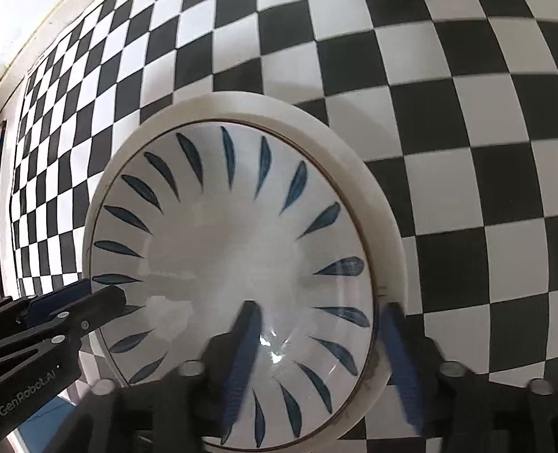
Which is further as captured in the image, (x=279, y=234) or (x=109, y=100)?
(x=109, y=100)

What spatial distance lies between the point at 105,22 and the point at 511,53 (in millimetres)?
368

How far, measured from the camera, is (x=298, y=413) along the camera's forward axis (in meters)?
0.131

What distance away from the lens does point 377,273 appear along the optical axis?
0.115 m

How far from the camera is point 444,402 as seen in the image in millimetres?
63

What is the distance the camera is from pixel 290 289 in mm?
143

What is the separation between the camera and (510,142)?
0.388 feet

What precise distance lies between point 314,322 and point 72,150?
272 millimetres

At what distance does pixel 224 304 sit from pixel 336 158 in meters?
0.094

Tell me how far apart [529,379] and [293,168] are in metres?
0.167

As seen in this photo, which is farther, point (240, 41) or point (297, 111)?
point (240, 41)

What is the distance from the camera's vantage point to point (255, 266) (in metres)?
0.150

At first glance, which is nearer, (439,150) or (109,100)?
(439,150)

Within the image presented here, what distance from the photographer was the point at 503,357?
0.119m

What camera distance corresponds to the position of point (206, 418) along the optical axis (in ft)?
0.218

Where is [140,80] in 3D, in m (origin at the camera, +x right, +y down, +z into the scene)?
(-0.114, -0.114, 0.210)

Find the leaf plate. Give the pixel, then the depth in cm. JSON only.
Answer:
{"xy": [233, 251], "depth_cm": 15.4}

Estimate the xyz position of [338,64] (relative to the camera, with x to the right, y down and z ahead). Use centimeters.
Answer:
(3.1, -8.9, 15.2)
